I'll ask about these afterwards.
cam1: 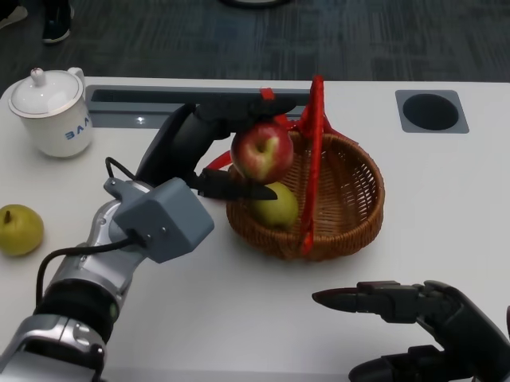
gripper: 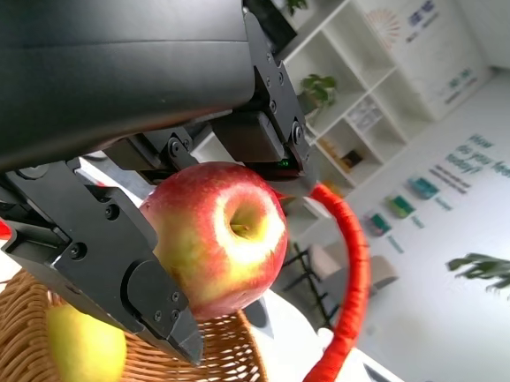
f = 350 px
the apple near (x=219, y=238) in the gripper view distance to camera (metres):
0.12
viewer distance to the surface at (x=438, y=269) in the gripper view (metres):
2.78
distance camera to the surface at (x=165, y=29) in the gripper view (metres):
0.07
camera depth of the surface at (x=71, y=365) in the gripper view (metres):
0.17
